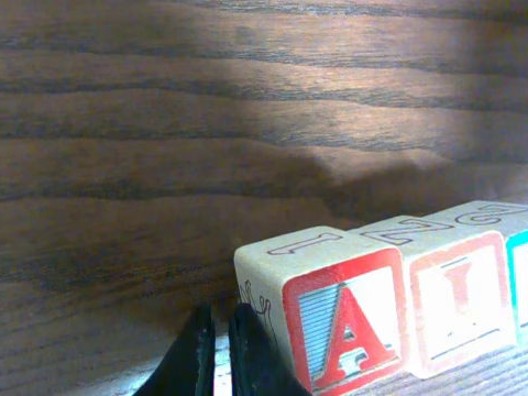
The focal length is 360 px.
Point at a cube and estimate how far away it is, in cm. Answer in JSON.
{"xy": [454, 262], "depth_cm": 8.2}
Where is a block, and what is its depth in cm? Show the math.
Position in the image: (318, 274)
Opposite edges: (264, 324), (404, 294)
Size in the image = √((404 - 264)² + (324 - 294)²) = 143 px
Actual size ≈ 3.1 cm
Distance from the camera = focal length × actual size / size in the image = 360 × 3.1 / 143 = 7.8 cm
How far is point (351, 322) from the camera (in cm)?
7.5
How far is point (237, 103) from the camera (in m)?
0.095
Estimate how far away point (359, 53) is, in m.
0.105
